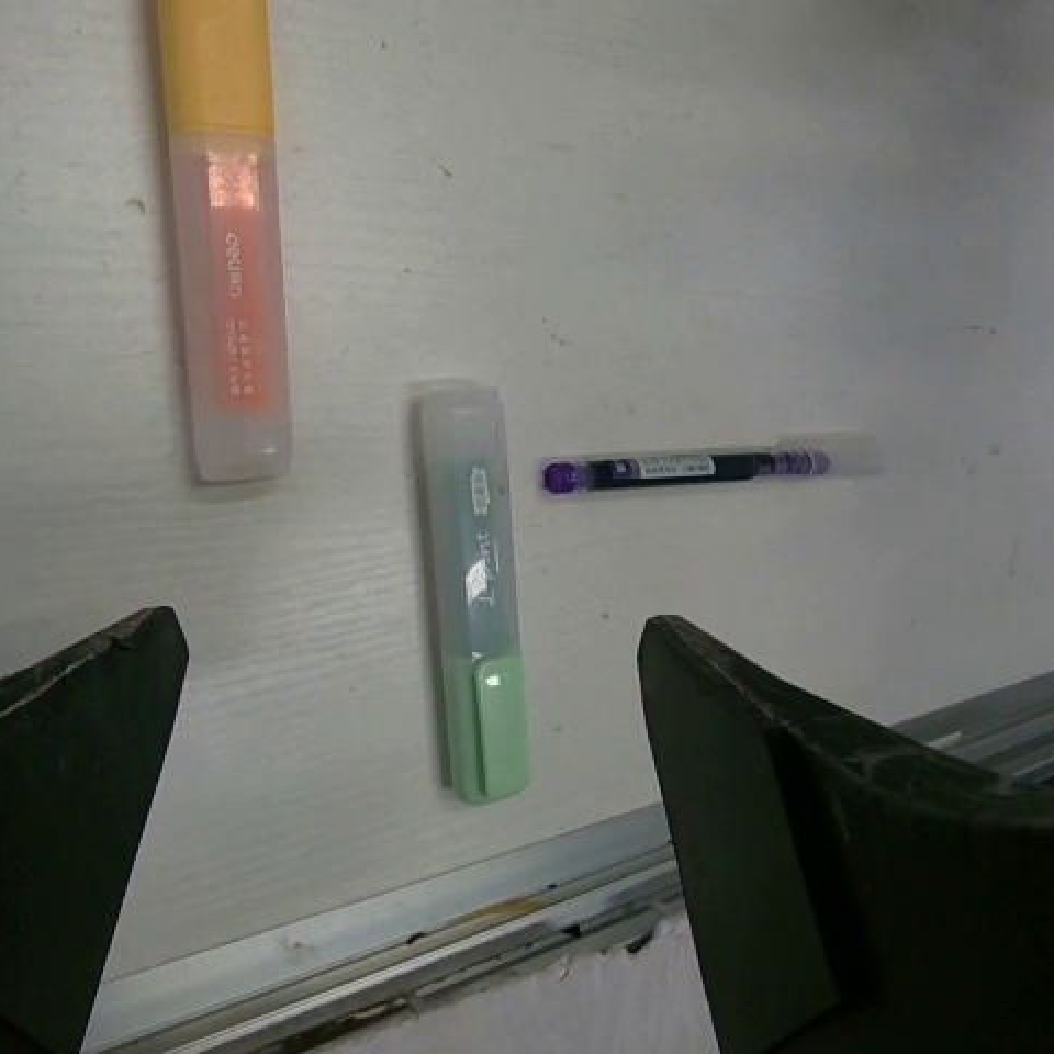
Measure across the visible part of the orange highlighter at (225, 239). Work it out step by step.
Real size: about 2.2 cm
Edge pixels: (179, 242), (278, 236)
Size in pixels = sqrt((278 - 179)^2 + (242 - 236)^2) = 99 px
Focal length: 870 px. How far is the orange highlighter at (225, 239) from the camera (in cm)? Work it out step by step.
Distance = focal length * real size / size in pixels = 870 * 2.2 / 99 = 19.3 cm
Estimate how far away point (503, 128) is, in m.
0.24
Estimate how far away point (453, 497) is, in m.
0.23
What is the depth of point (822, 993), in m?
0.08
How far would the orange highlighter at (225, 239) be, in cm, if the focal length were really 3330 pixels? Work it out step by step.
Distance = focal length * real size / size in pixels = 3330 * 2.2 / 99 = 74.0 cm
